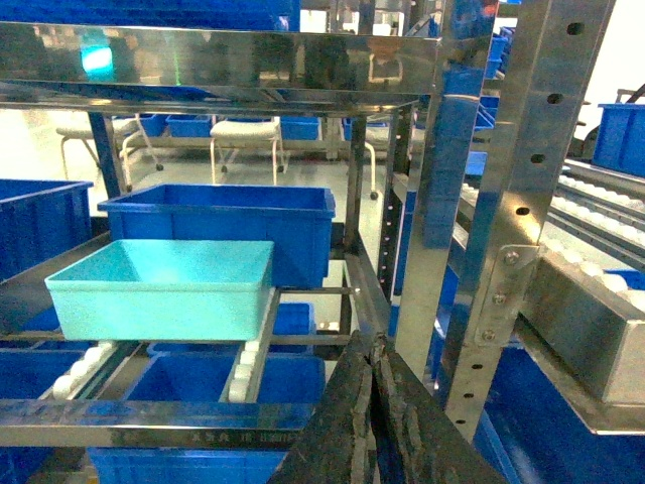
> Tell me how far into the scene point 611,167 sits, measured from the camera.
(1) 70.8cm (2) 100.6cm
2
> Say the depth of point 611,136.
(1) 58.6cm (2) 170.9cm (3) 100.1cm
3
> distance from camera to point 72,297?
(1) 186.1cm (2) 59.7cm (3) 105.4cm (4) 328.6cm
2
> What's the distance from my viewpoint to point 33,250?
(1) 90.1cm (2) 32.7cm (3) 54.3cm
1
